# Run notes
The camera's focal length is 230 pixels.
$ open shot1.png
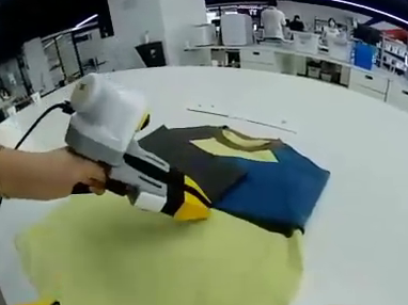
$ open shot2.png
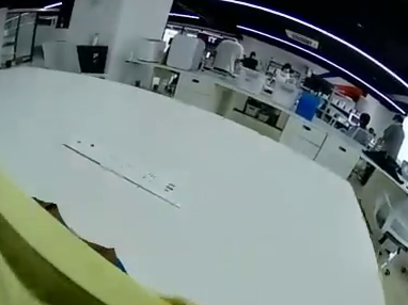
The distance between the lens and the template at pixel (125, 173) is 38.3cm.
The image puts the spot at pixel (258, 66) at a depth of 630.2cm.
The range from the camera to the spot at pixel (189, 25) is 570.0cm.
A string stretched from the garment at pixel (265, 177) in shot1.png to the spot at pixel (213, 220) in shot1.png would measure 11.0cm.
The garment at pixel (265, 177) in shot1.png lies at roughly 32.7cm from the camera.
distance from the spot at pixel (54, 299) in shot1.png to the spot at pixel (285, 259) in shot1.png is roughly 26.8cm
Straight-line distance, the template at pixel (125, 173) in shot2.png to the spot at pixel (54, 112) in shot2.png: 39.1cm.
